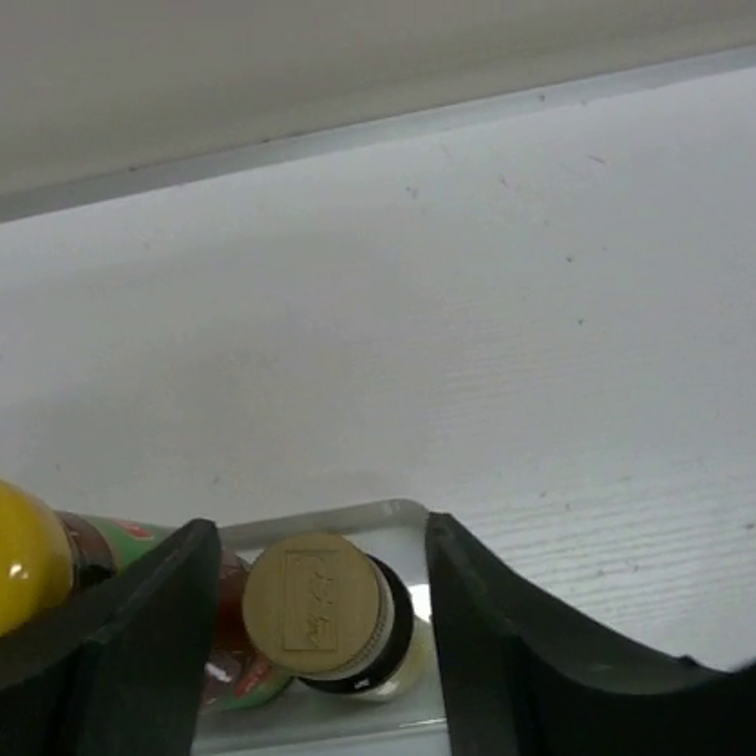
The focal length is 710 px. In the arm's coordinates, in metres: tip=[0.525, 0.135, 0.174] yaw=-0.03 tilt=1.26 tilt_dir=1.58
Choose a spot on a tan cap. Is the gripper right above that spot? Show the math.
Tan cap: at (315, 606)
Spot straight below the gripper: (386, 624)
Error right in the picture: about 0.003 m
Error up in the picture: about -0.019 m, ignoring height (the point only appears above the landing spot because of the viewpoint)
Picture right, in the arm's axes = (cos(yaw), sin(yaw)) = (cos(-0.03), sin(-0.03)) = (1.000, -0.030)
Picture up, in the arm's axes = (-sin(yaw), cos(yaw)) = (0.030, 1.000)
Move = error right * picture right + error up * picture up = 0.003 * (1.000, -0.030) + (-0.019) * (0.030, 1.000) = (0.002, -0.019) m
New position = tip + move = (0.525, 0.135) + (0.002, -0.019) = (0.527, 0.116) m
Length of the move = sqrt(0.002^2 + (-0.019)^2) = 0.019 m
Lined up (within 0.02 m)? 0.019 < 0.02, so yes
